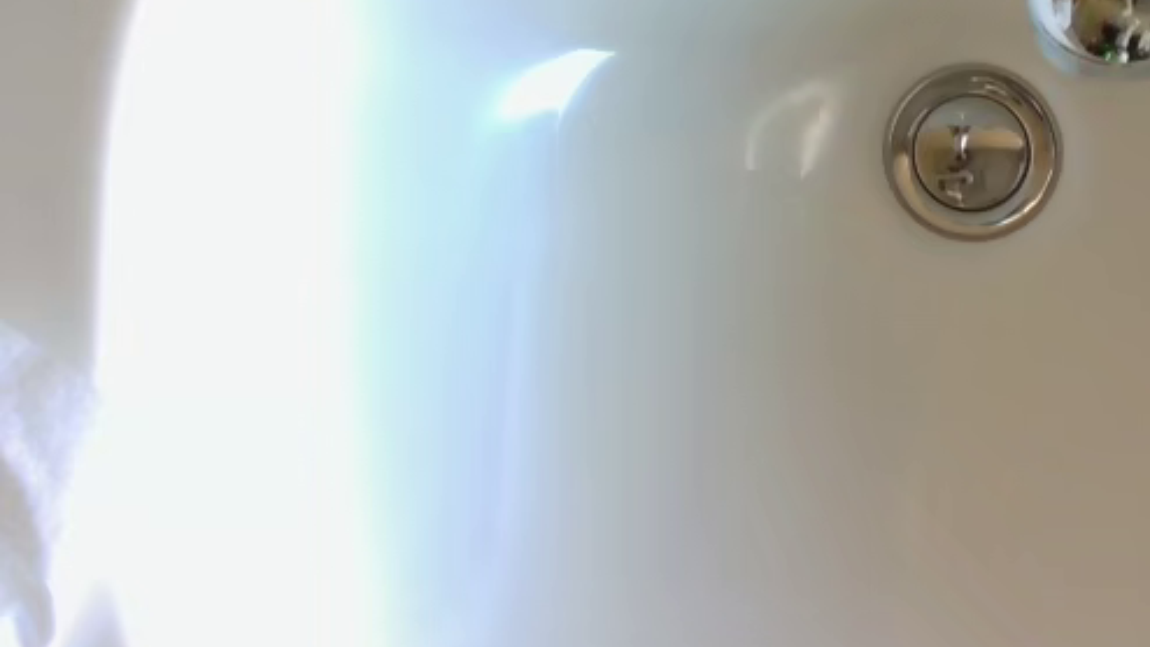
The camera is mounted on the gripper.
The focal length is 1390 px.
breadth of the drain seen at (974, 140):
5.5 centimetres
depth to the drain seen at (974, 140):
43.6 centimetres
